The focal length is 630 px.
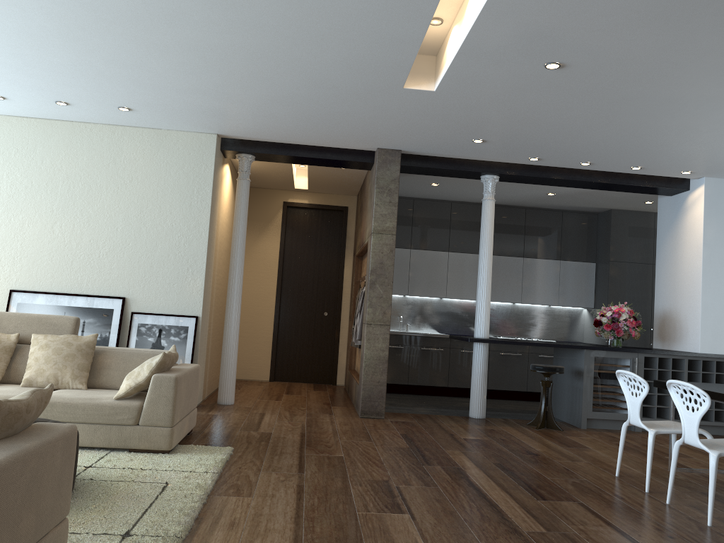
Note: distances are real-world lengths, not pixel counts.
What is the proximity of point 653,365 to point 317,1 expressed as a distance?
18.8 ft

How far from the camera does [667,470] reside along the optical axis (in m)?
5.20

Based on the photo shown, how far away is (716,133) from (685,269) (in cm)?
232

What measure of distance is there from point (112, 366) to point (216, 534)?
2.46 metres

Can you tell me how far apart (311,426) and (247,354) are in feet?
12.4

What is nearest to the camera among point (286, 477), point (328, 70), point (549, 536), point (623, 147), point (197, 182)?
point (549, 536)

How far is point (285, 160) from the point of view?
7509 millimetres

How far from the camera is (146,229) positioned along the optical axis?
22.2 feet

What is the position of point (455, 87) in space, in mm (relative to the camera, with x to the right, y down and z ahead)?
(757, -1488, 5064)

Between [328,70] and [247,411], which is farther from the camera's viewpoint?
[247,411]

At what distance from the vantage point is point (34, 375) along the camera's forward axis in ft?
15.9

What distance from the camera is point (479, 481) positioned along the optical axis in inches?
175

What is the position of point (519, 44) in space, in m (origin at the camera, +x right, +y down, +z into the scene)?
(1.06, -1.53, 4.22)

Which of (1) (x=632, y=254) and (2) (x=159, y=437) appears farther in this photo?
(1) (x=632, y=254)

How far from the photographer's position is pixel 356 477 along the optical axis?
4312mm

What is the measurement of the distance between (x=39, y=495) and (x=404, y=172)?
607 centimetres

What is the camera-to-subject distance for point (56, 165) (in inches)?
265

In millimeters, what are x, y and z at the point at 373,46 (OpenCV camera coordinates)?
(82, -1579, 4396)

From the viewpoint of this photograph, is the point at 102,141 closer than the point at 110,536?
No

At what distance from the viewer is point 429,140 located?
661 cm

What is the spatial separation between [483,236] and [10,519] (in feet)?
20.4

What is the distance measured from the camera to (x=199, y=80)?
5308mm

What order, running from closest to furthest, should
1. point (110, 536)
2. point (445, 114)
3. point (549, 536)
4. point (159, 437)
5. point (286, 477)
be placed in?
point (110, 536), point (549, 536), point (286, 477), point (159, 437), point (445, 114)
